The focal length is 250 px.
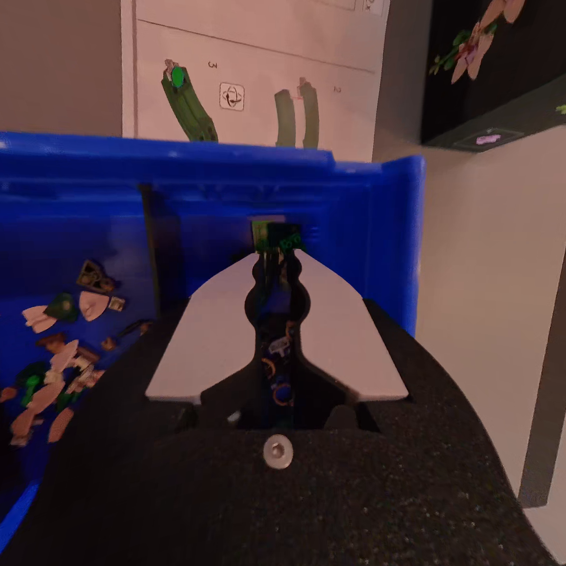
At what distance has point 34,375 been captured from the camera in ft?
0.531

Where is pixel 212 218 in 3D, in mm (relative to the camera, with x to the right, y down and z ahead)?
(-48, -44, 169)

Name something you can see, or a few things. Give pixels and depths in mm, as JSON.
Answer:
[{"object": "blue bin", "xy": [390, 234], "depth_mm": 102}]

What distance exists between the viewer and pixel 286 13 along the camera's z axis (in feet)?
0.548

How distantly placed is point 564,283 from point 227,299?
0.351 metres

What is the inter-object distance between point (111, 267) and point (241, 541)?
169 mm

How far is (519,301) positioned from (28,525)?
34.8cm

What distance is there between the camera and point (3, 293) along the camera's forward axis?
152 millimetres

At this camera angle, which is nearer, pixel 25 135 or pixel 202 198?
pixel 25 135

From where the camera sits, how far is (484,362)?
0.845 ft

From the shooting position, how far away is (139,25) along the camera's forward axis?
0.151 metres

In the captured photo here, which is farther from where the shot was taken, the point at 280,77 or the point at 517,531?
the point at 280,77

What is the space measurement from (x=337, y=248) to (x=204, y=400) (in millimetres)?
104

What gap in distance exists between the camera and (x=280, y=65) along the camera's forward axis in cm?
17.2

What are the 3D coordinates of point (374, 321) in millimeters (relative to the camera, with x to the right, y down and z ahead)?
(30, 12, 85)

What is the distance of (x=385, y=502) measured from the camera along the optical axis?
0.045 meters

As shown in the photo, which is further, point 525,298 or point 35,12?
point 525,298

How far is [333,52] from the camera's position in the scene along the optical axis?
7.01 inches
